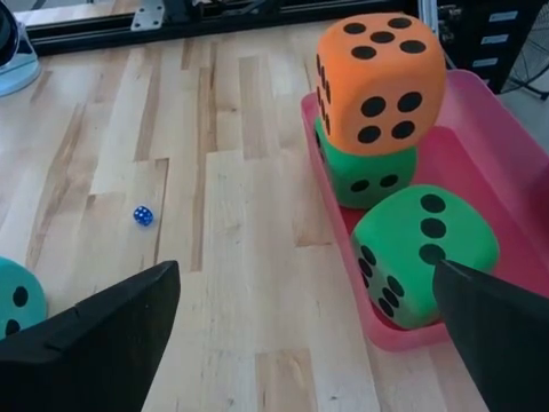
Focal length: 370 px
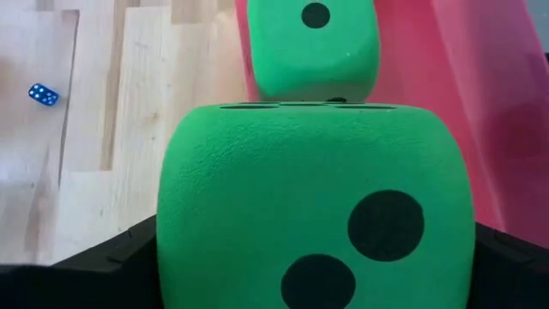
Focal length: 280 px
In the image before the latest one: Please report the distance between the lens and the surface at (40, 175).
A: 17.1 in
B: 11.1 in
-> A
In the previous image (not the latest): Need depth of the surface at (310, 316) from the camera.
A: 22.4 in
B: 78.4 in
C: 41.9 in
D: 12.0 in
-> D
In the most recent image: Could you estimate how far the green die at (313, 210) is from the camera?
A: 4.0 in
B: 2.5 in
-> B
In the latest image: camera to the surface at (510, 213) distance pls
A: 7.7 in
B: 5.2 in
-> A
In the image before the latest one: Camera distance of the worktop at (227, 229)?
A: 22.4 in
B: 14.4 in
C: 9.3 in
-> B
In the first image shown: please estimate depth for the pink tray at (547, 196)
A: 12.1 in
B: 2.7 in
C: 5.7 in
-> A
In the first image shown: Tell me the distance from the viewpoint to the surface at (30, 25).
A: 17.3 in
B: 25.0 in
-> B
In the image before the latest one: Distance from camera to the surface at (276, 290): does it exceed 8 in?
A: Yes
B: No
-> A
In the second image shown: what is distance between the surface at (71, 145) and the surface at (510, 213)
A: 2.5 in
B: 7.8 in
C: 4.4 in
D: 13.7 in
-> D
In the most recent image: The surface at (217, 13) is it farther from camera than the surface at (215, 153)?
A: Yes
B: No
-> A
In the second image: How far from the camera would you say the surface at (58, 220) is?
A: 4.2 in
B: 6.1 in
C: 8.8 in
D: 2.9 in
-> C
